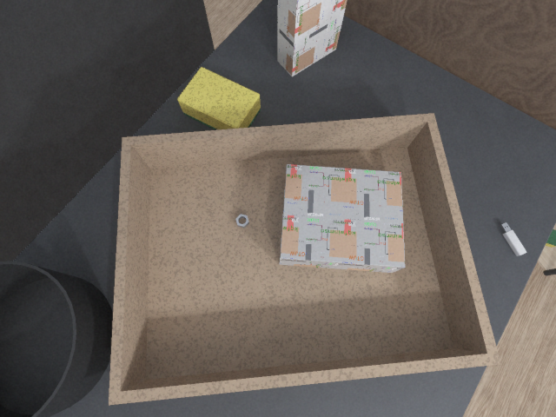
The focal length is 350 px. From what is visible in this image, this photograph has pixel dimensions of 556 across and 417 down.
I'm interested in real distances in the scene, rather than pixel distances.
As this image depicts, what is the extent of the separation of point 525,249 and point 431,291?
0.462 ft

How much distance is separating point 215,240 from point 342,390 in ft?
0.805

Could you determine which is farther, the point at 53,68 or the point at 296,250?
the point at 53,68

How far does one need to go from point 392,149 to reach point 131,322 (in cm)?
41.6

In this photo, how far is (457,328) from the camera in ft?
1.362

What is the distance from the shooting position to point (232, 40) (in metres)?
0.576

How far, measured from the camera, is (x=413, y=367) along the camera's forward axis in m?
0.355

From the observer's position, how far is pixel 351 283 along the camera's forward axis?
45.2 cm

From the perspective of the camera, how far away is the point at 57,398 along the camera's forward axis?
33.7 cm

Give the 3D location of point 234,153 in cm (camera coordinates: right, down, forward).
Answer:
(-6.1, -7.6, 47.9)

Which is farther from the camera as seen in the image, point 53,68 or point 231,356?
point 53,68

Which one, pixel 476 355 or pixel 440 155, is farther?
pixel 440 155

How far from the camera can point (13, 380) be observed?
0.413 m

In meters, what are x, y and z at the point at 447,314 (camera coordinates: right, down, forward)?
(0.214, 0.133, 0.435)

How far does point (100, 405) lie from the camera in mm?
409

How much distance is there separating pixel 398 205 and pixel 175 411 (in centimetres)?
36.4

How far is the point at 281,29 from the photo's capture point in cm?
49.1

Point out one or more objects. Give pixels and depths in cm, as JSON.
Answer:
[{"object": "sponge", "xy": [219, 102], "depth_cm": 49.3}, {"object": "box", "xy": [342, 219], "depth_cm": 42.6}, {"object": "plug", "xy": [512, 240], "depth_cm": 46.4}]
